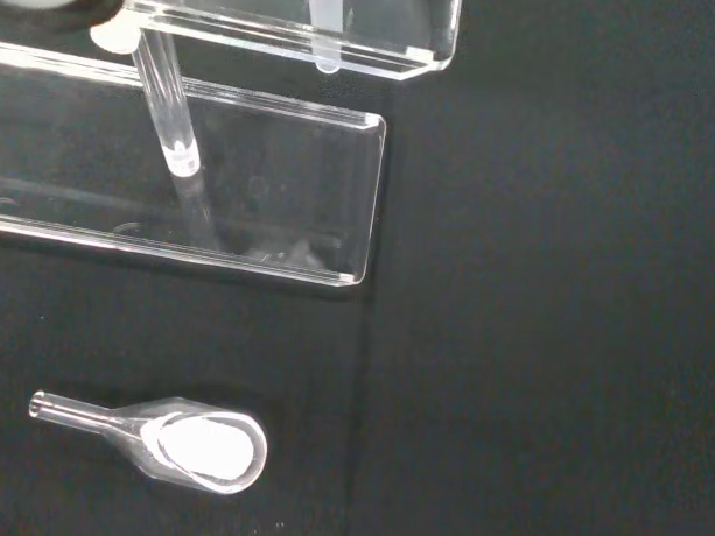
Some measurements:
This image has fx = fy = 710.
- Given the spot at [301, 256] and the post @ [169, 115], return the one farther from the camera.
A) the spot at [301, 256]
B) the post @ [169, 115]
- A
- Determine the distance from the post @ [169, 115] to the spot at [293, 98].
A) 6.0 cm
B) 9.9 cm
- B
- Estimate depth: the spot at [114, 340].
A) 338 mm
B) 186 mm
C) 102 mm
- A
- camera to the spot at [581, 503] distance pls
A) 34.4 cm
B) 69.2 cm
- A
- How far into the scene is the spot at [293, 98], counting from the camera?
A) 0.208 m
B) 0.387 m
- B
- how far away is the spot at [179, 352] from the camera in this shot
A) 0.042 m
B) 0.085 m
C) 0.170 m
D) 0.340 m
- D
